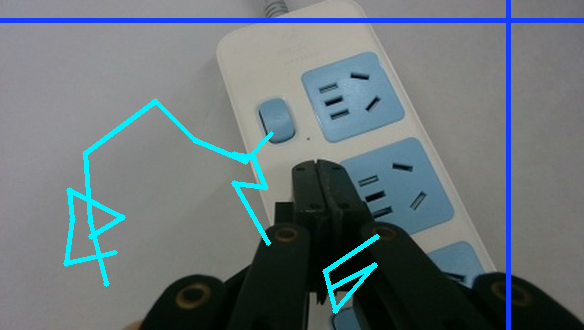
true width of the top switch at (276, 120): 12 mm
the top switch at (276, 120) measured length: 19 mm
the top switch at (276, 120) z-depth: 123 mm
